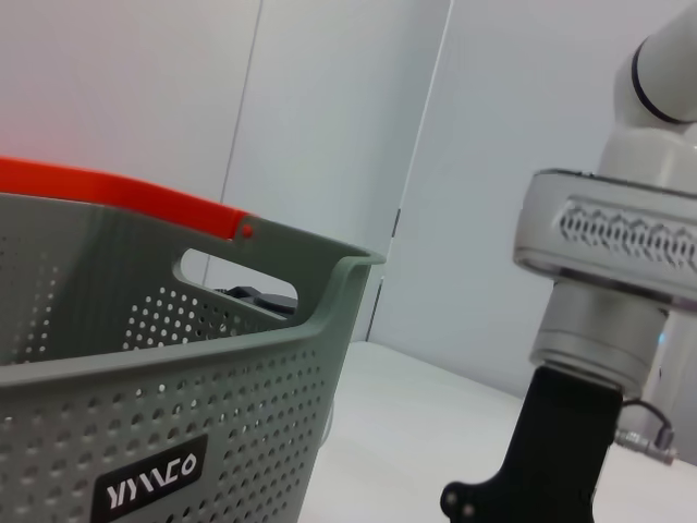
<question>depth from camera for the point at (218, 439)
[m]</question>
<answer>roughly 0.295 m</answer>
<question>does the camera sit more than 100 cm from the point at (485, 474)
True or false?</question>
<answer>false</answer>
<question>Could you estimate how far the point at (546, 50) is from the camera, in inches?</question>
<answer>roughly 35.2 in</answer>
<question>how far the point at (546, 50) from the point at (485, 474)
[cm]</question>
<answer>roughly 57.2 cm</answer>
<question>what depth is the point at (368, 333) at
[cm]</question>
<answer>roughly 102.1 cm</answer>
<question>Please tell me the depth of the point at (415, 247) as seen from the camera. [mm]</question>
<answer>roughly 984 mm</answer>
